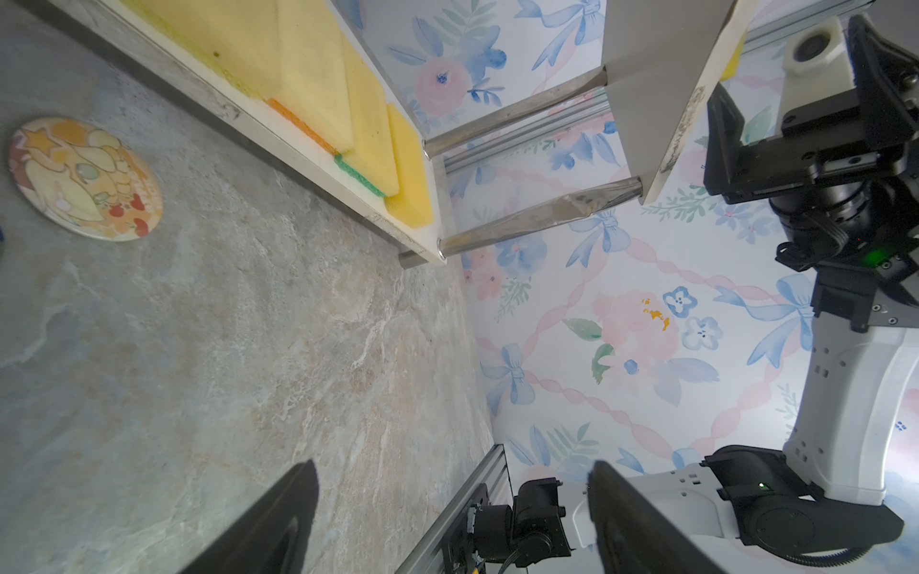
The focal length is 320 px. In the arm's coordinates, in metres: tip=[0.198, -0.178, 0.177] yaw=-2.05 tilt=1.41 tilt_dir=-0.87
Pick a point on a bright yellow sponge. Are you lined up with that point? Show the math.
Bright yellow sponge: at (368, 156)
Where the gripper would land, going straight down: (104, 518)
Gap right in the picture ≈ 0.008 m
Gap up in the picture ≈ 0.240 m
Picture right, in the arm's axes = (cos(yaw), sin(yaw)) = (cos(-2.05), sin(-2.05)) = (-0.461, -0.887)
Picture up, in the arm's axes = (-sin(yaw), cos(yaw)) = (0.887, -0.461)
Move = gap right · picture right + gap up · picture up = 0.008 · (-0.461, -0.887) + 0.240 · (0.887, -0.461) = (0.209, -0.118) m
Goal = tip + move = (0.198, -0.178) + (0.209, -0.118) = (0.407, -0.296) m
Distance to move = √(0.209² + (-0.118)²) = 0.240 m
Lined up (within 0.02 m)? 0.240 ≥ 0.02, so no
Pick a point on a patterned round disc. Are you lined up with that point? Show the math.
Patterned round disc: at (81, 176)
Where the gripper would land, going straight down: (104, 518)
Gap right in the picture ≈ -0.087 m
Gap up in the picture ≈ 0.125 m
Picture right, in the arm's axes = (cos(yaw), sin(yaw)) = (cos(-2.05), sin(-2.05)) = (-0.461, -0.887)
Picture up, in the arm's axes = (-sin(yaw), cos(yaw)) = (0.887, -0.461)
Move = gap right · picture right + gap up · picture up = -0.087 · (-0.461, -0.887) + 0.125 · (0.887, -0.461) = (0.151, 0.020) m
Goal = tip + move = (0.198, -0.178) + (0.151, 0.020) = (0.349, -0.158) m
Distance to move = √(0.151² + 0.020²) = 0.152 m
Lined up (within 0.02 m)? 0.152 ≥ 0.02, so no
